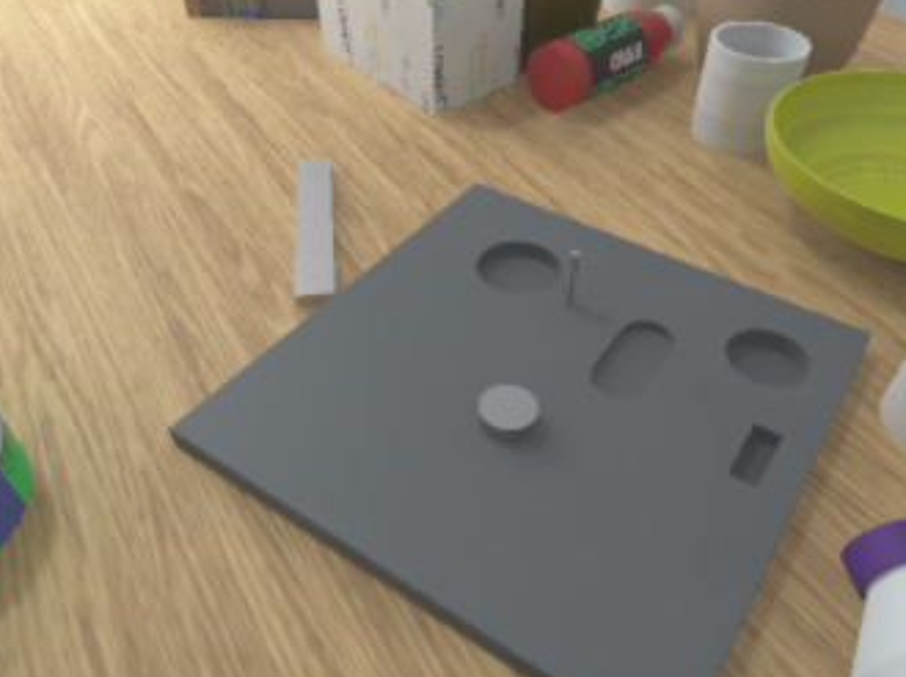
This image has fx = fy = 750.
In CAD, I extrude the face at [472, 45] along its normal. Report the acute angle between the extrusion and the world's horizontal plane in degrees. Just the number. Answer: 0
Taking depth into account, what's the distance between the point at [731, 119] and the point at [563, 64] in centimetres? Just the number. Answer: 11
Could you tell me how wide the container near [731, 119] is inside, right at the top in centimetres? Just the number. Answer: 5
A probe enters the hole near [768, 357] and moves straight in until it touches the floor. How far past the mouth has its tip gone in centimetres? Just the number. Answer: 1
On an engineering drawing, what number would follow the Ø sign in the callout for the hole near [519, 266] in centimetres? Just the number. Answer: 4
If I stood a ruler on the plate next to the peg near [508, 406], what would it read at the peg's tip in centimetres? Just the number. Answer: 1
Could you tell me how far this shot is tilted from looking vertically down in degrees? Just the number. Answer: 47
